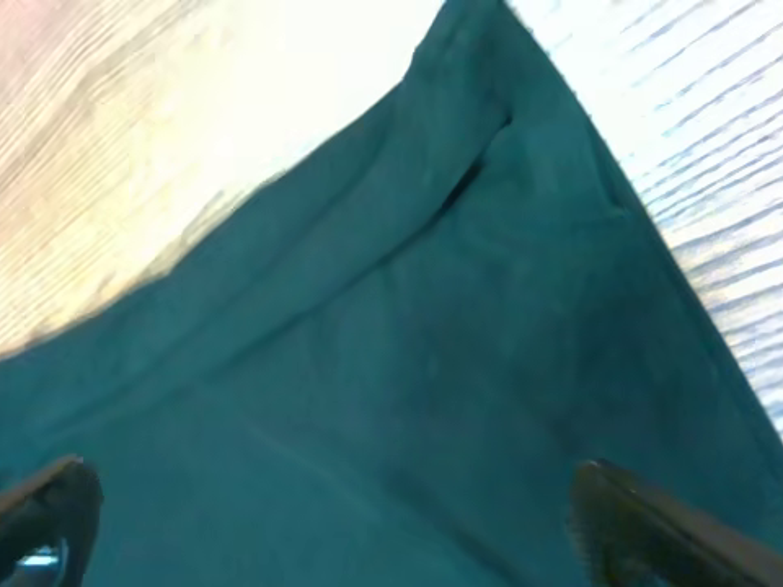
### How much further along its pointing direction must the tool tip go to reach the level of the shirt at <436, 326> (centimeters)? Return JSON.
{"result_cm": 13.5}

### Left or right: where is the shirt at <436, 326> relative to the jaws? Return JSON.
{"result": "right"}

